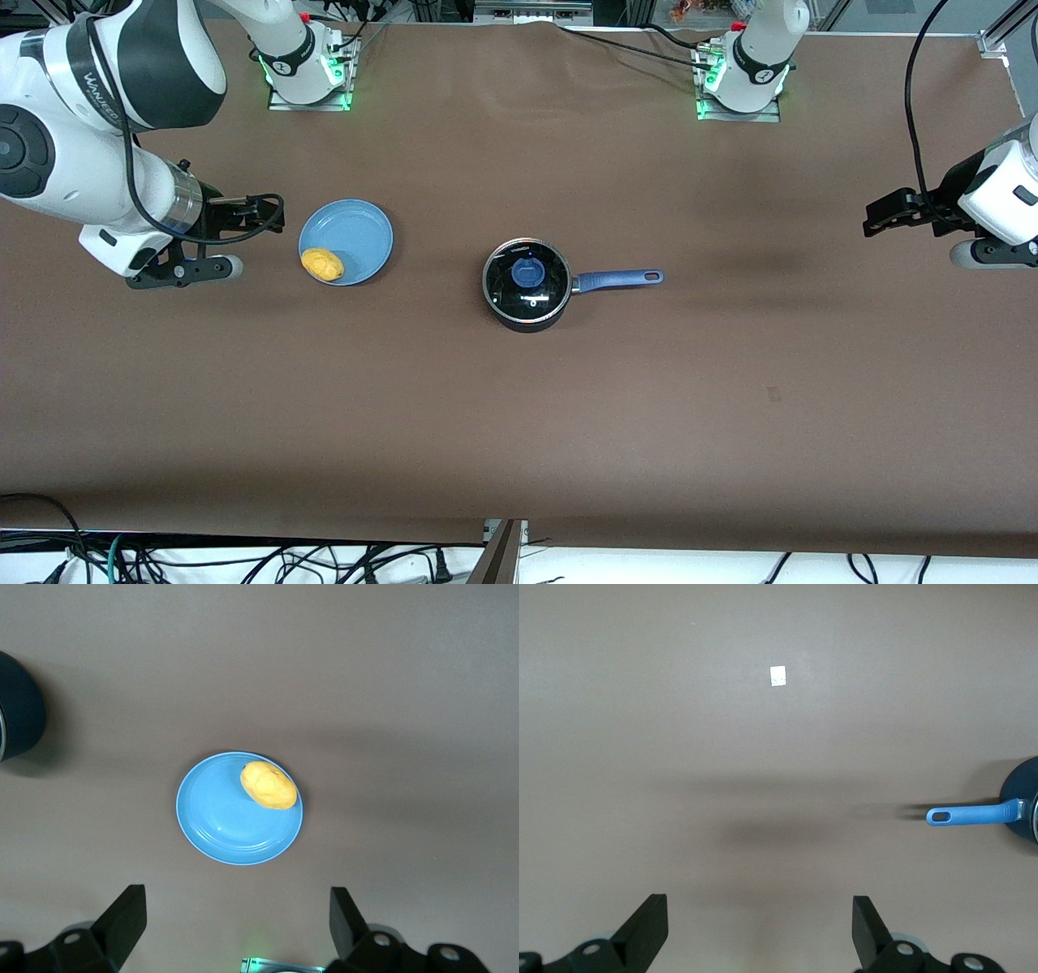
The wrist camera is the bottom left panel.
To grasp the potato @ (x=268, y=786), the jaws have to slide right.
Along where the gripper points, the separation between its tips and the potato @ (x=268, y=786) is 274 millimeters.
